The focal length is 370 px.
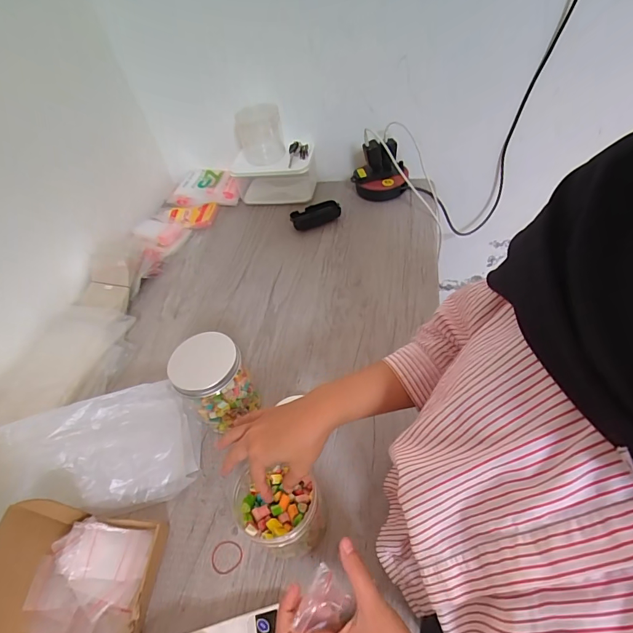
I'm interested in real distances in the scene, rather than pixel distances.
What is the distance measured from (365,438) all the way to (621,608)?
0.344 meters

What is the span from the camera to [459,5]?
0.578 m

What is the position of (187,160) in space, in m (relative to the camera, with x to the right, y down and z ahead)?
(-0.393, -0.475, 1.134)

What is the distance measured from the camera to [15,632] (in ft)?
1.313

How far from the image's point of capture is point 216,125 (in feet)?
3.201

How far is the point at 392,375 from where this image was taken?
0.373m

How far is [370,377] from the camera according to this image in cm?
37.2

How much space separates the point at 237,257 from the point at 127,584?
57.1cm

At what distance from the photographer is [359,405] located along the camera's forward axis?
36.1 cm

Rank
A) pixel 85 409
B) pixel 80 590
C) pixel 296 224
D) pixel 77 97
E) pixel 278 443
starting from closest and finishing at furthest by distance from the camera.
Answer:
pixel 278 443
pixel 80 590
pixel 85 409
pixel 296 224
pixel 77 97

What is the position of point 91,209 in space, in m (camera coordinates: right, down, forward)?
(-0.484, -0.231, 0.800)

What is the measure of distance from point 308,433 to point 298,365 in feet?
0.812

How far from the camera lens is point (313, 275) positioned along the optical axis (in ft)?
2.406

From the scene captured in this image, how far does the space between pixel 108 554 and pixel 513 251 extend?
0.542 metres

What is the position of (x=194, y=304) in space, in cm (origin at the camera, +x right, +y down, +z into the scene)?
(-24.3, -2.4, 74.0)

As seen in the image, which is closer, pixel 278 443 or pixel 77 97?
pixel 278 443

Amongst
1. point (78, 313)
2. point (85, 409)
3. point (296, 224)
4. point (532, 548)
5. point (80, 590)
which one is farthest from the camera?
point (296, 224)

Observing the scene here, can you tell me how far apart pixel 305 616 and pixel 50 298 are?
702 millimetres

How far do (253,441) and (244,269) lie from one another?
0.464m

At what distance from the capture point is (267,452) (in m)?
0.360

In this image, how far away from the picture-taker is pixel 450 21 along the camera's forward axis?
60.1 cm

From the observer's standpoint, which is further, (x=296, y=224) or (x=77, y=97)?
(x=77, y=97)

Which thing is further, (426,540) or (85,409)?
(85,409)
